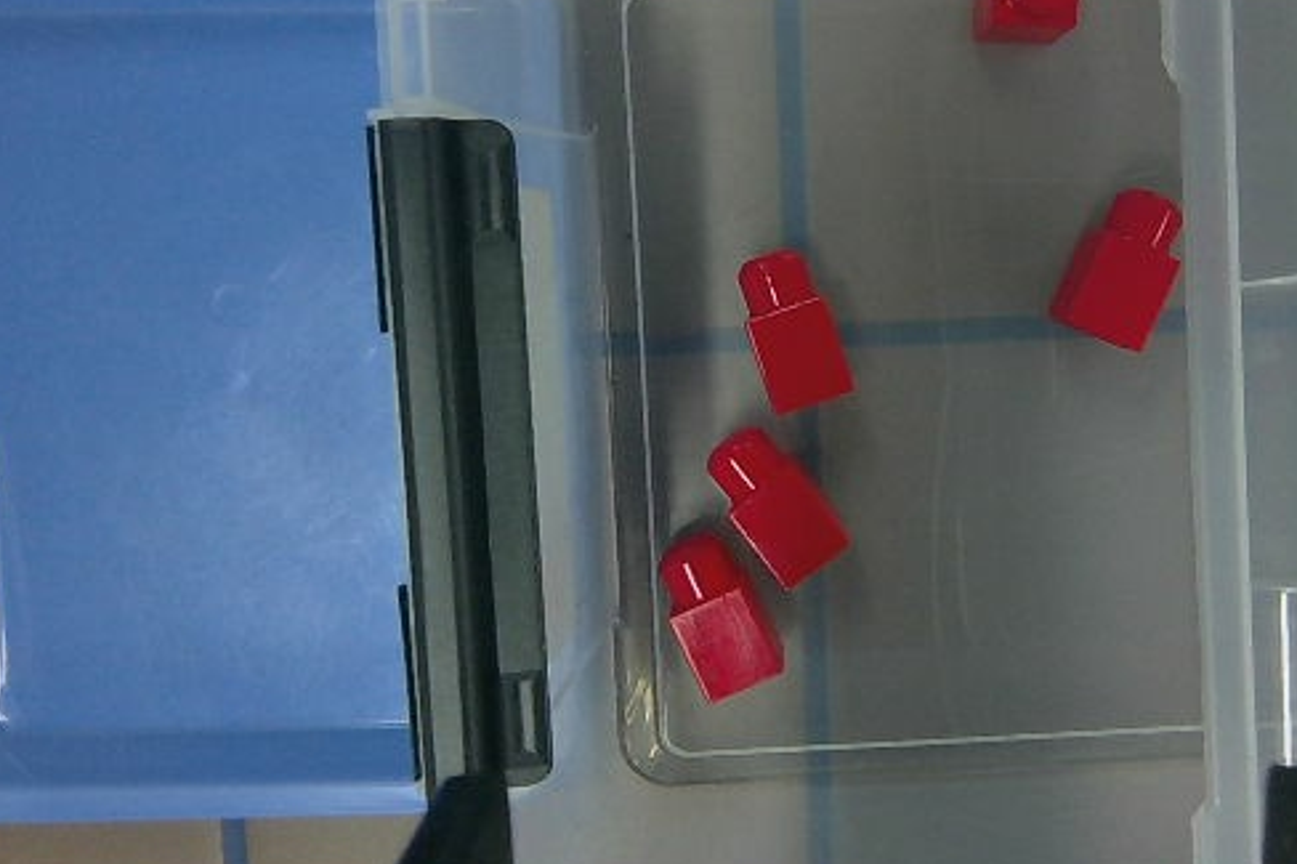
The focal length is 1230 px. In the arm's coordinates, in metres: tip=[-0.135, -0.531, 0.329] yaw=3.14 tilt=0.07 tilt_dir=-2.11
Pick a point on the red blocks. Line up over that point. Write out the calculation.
Red blocks: at (777, 503)
Spot straight below the gripper: (795, 460)
Gap right in the picture ≈ -0.008 m
Gap up in the picture ≈ -0.014 m
Picture right, in the arm's axes = (cos(yaw), sin(yaw)) = (cos(3.14), sin(3.14)) = (-1.000, 0.002)
Picture up, in the arm's axes = (-sin(yaw), cos(yaw)) = (-0.002, -1.000)
Move = gap right × picture right + gap up × picture up = -0.008 × (-1.000, 0.002) + (-0.014) × (-0.002, -1.000) = (0.008, 0.014) m
Goal = tip + move = (-0.135, -0.531) + (0.008, 0.014) = (-0.127, -0.517) m
Distance to move = √(0.008² + 0.014²) = 0.016 m
Lined up before moving (within 0.02 m)? 0.016 < 0.02, so yes
